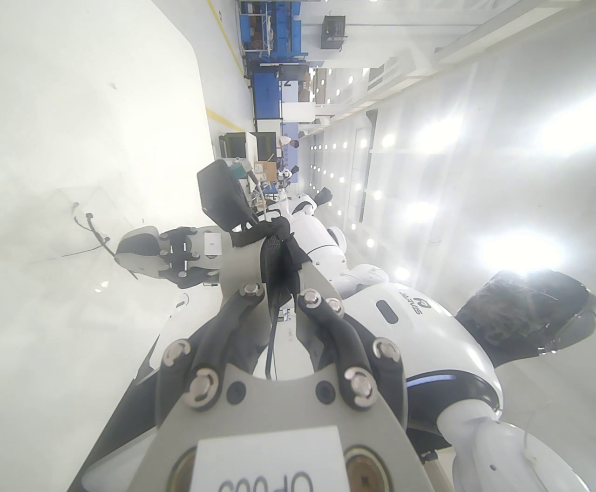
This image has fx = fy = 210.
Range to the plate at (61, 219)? Its depth is about 23.3 cm.
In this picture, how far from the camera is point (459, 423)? The camera is 33.8 cm from point (459, 423).
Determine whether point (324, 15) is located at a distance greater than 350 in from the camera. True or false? False
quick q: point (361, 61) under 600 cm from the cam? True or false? True
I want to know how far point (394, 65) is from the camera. 432.6 cm.
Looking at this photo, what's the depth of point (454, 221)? I'd estimate 393.3 cm.
